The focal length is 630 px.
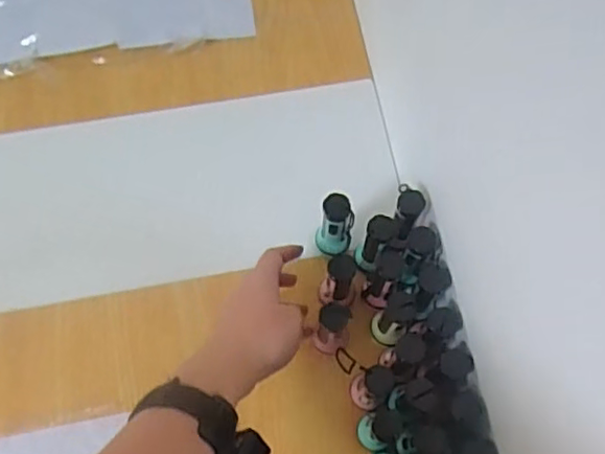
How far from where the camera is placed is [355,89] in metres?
0.729

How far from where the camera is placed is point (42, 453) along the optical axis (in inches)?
24.28

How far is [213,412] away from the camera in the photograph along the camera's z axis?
441 mm

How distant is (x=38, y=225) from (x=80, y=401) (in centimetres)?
24.9

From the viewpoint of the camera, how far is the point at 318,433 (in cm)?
59.7

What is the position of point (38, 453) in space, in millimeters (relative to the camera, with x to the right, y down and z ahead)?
(-251, 215, 617)

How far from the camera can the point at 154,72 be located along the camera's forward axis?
0.757 meters

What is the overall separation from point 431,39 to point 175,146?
32.9 centimetres

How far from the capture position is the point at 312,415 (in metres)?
0.601

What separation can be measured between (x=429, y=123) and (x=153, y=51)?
35.6 cm

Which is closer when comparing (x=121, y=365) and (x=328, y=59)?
(x=121, y=365)

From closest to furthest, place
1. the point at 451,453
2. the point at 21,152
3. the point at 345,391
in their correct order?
1. the point at 451,453
2. the point at 345,391
3. the point at 21,152

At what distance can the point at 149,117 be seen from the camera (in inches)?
29.81

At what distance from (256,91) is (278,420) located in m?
0.370

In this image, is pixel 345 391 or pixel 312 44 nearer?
pixel 345 391

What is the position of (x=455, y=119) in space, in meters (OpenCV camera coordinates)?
(0.139, -0.098, 0.572)

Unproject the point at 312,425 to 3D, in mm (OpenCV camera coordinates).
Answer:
(10, 187, 599)

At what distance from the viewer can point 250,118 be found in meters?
0.741

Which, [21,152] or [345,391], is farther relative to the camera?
[21,152]

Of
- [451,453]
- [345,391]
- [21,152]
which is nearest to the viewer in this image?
[451,453]

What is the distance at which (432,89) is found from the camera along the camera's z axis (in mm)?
608

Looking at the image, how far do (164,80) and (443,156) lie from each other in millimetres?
356

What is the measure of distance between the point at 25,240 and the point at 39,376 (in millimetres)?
205
